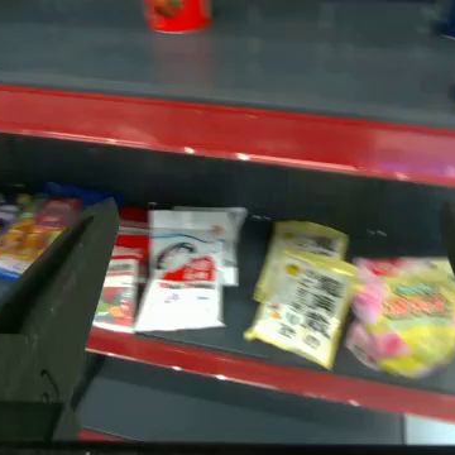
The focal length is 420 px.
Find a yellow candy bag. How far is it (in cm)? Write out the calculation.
Location: (302, 310)
Endpoints: (265, 289), (343, 317)
Apparent span = √((343 - 265)² + (317 - 289)²) = 83 px
Real span ≈ 13.2 cm
Distance = focal length · real span / apparent span = 420 · 13.2 / 83 = 66.8 cm
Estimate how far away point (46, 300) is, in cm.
8.7
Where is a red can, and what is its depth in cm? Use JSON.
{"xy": [182, 20], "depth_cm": 43.5}
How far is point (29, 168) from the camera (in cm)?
87.4
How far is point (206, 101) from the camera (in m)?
0.328
